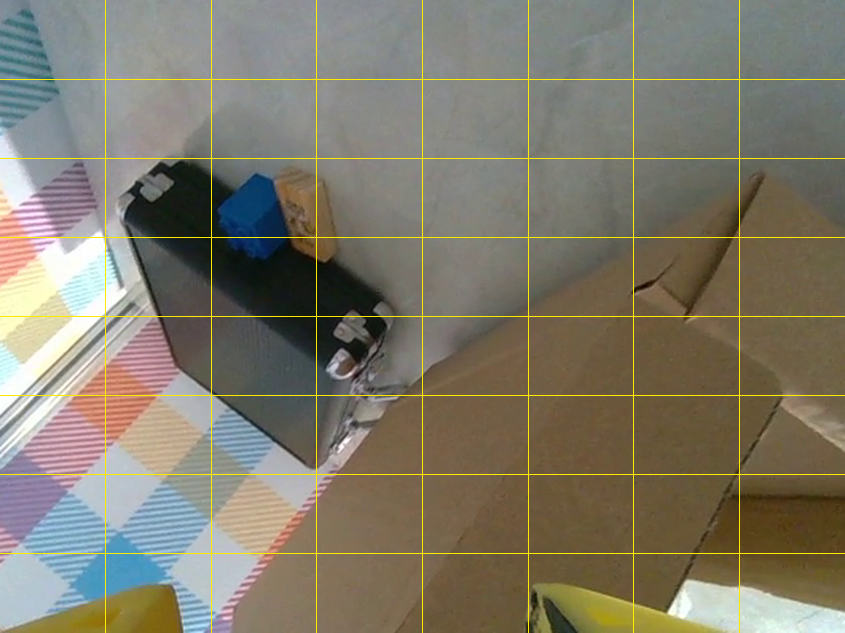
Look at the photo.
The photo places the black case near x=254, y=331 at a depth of 44 cm.
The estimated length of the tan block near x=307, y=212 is 6 cm.
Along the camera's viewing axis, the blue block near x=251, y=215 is 39 cm out.
